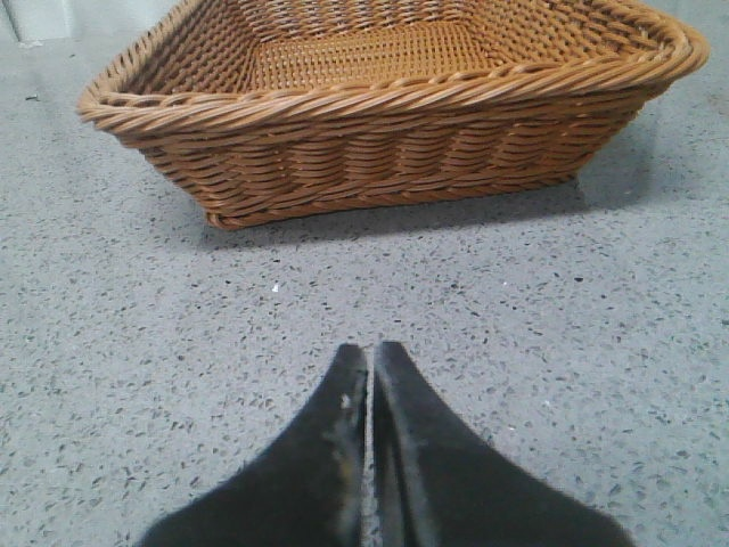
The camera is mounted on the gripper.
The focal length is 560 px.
Question: What lateral offset separates the brown wicker basket at (x=281, y=108) from the gripper's fingertips? Round it. Answer in a sentence.
Answer: The lateral offset of the brown wicker basket at (x=281, y=108) from the gripper fingertips is 3 cm to the left.

Question: Along the gripper's own up/down axis, how far is the brown wicker basket at (x=281, y=108) from the gripper's pointing line? Round it. Answer in a sentence.
Answer: In the tool frame, the up-or-down offset from the tool line to the brown wicker basket at (x=281, y=108) is 5 cm up.

Question: camera to the brown wicker basket at (x=281, y=108) distance pls
Round it. Answer in a sentence.
Answer: The brown wicker basket at (x=281, y=108) sits 19 cm from the camera.

